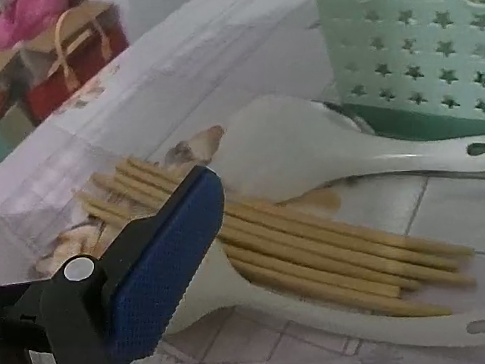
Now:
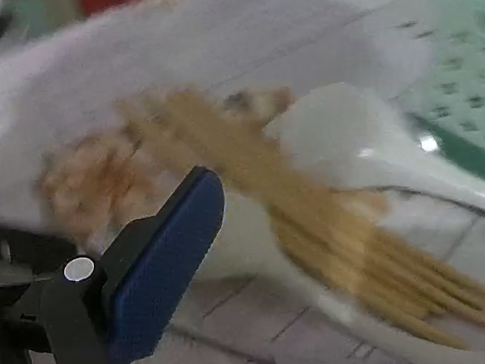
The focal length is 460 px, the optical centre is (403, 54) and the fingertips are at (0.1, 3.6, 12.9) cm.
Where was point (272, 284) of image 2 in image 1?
[249, 310]
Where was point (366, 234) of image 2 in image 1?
[323, 232]
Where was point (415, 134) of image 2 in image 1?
[343, 121]
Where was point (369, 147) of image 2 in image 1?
[303, 150]
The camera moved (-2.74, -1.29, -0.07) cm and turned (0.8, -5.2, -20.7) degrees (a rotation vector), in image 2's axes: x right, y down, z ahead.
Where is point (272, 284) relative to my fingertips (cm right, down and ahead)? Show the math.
Same point in image 1: (249, 310)
Lens distortion: too large to triangulate
Depth ≈ 16.1 cm
Right of the camera ≈ -5.2 cm
Down from the camera ≈ 9.1 cm
From the fingertips = (right, down, depth) − fingertips = (-5.2, 9.1, 16.1) − (0.1, 3.6, 12.9) = (-5.3, 5.5, 3.2) cm
Between the fingers? no
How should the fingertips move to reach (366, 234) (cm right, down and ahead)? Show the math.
Same point in image 1: (323, 232)
Lens distortion: too large to triangulate
Depth ≈ 19.3 cm
Right of the camera ≈ -1.6 cm
Down from the camera ≈ 8.0 cm
From the fingertips = (right, down, depth) − fingertips = (-1.6, 8.0, 19.3) − (0.1, 3.6, 12.9) = (-1.7, 4.4, 6.4) cm
Between the fingers? no
